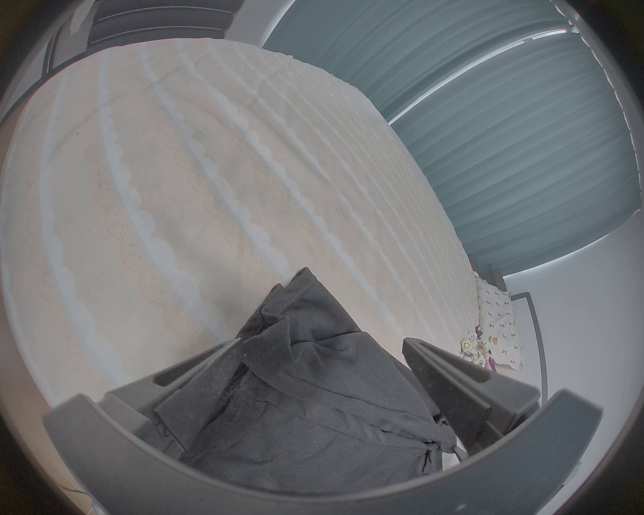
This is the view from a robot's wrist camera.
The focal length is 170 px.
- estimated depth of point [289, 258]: 16.7 cm
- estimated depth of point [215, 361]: 6.3 cm
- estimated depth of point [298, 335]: 13.7 cm
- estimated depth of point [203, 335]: 10.1 cm
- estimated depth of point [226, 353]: 7.4 cm
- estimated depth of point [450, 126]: 88.7 cm
